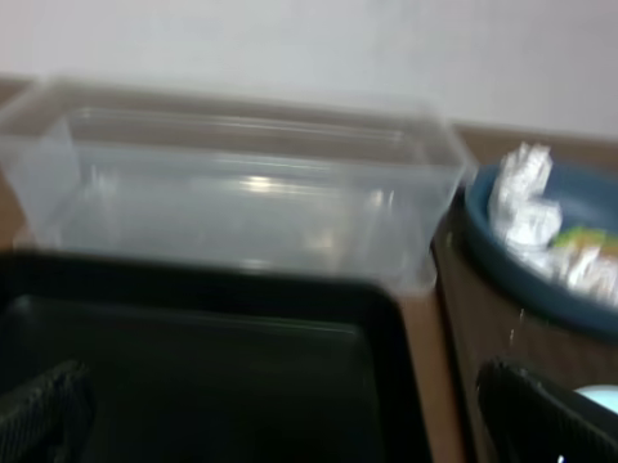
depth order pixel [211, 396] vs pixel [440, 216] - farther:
pixel [440, 216]
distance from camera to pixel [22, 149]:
24.4 centimeters
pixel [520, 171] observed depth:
37.6 centimeters
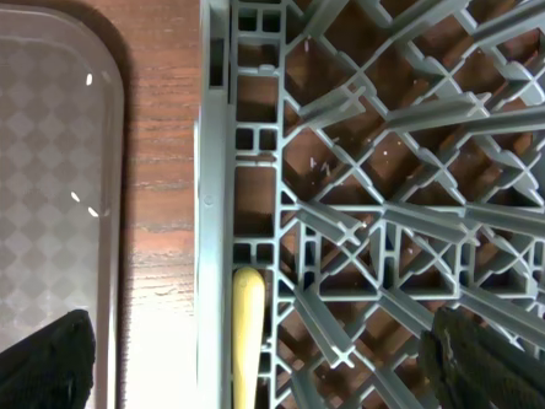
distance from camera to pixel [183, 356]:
25.2 centimeters
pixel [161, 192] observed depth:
24.0 centimeters
